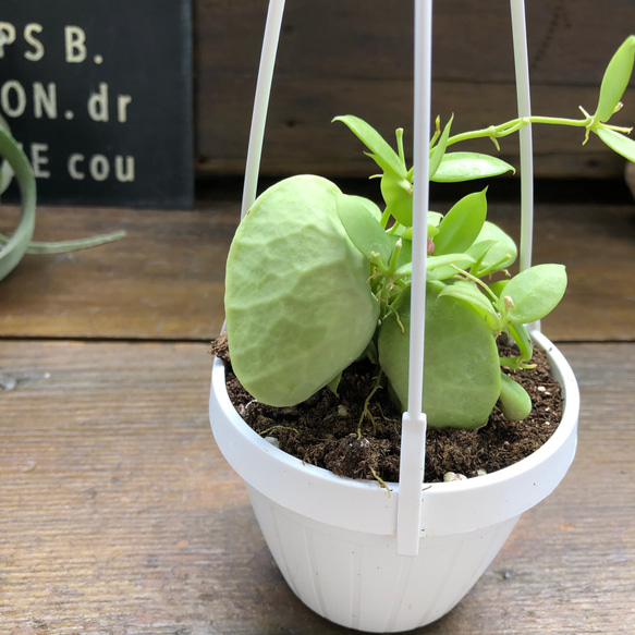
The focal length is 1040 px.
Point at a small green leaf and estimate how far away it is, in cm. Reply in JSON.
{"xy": [469, 167], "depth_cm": 32.9}
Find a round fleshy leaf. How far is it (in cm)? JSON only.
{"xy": [295, 293], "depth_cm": 31.9}
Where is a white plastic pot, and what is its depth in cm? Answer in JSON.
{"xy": [363, 519], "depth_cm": 32.2}
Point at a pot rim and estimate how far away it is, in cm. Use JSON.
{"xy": [374, 498], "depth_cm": 31.8}
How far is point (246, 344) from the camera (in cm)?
32.8
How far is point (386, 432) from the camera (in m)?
0.345
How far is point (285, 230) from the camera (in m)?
0.323
